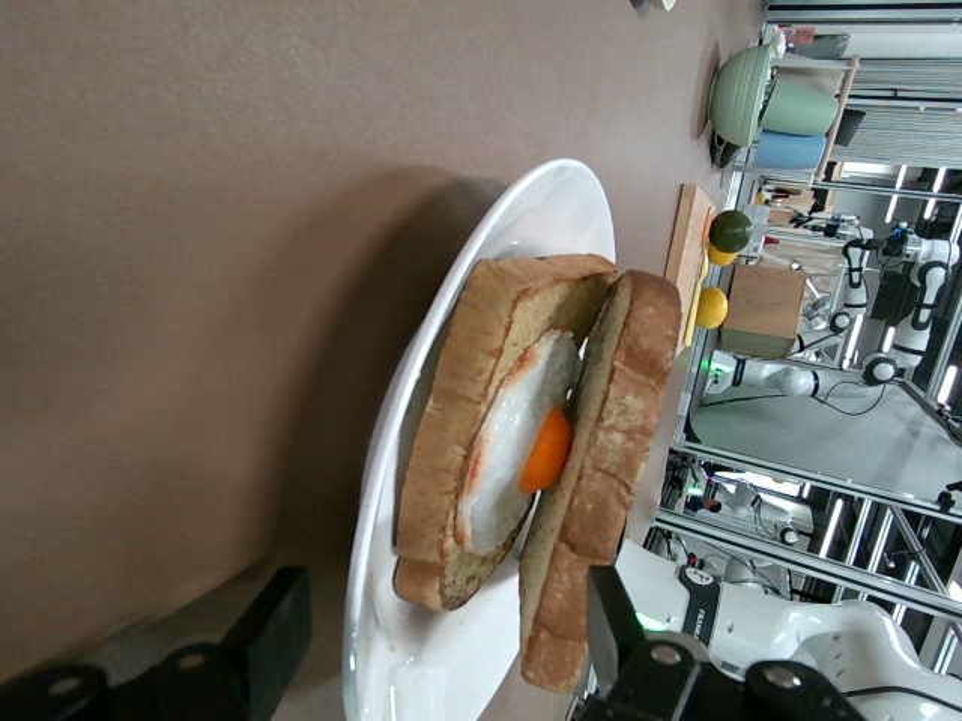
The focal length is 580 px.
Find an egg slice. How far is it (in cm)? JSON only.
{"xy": [496, 451], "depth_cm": 18.5}
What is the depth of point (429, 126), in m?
0.172
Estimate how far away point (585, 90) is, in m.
0.293
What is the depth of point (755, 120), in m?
0.708
